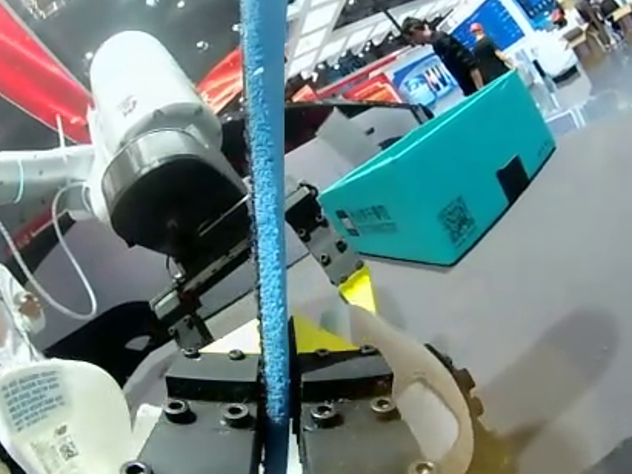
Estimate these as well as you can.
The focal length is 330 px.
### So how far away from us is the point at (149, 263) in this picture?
238.2 cm

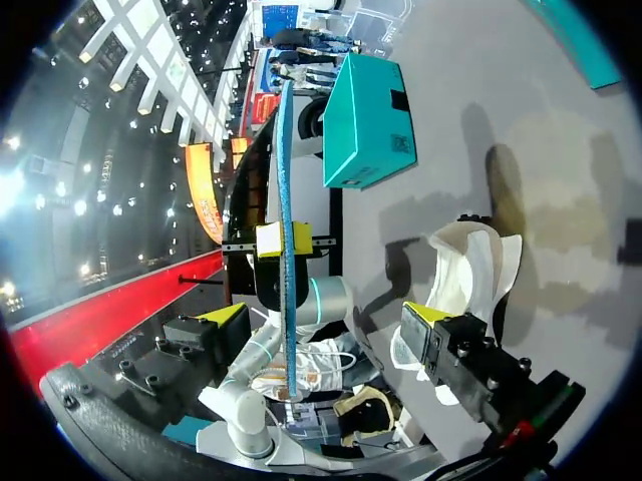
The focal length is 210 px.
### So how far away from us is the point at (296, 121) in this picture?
263.0 cm

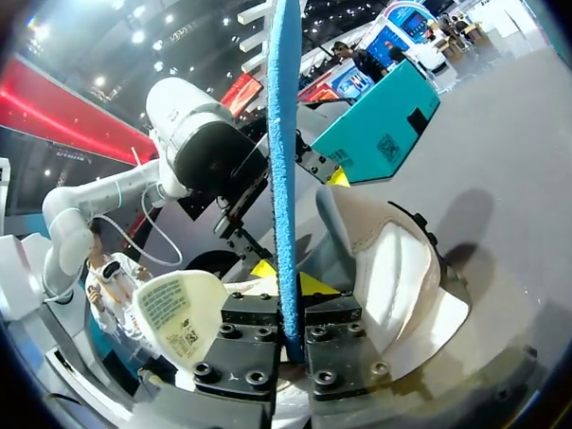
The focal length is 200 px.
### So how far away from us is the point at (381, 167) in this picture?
32.9 cm

